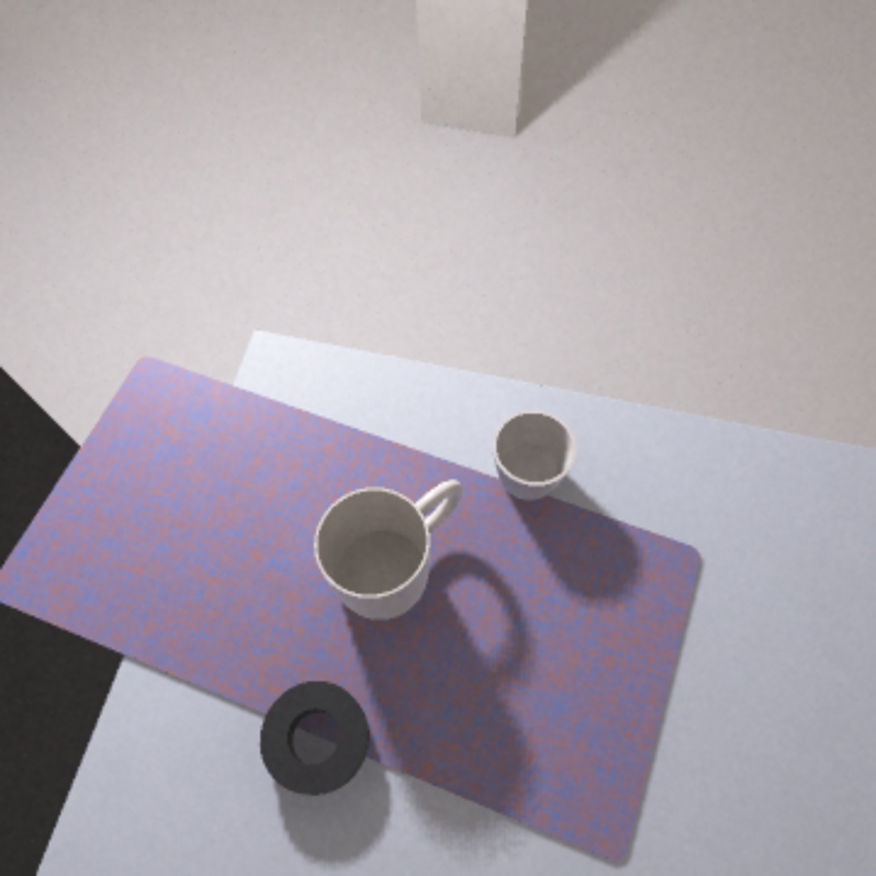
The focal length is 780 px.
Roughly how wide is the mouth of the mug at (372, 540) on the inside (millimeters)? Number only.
67
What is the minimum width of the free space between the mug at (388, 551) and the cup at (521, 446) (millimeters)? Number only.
29
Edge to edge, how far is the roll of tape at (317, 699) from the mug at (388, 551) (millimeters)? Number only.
47
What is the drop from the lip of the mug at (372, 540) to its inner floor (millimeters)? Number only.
68
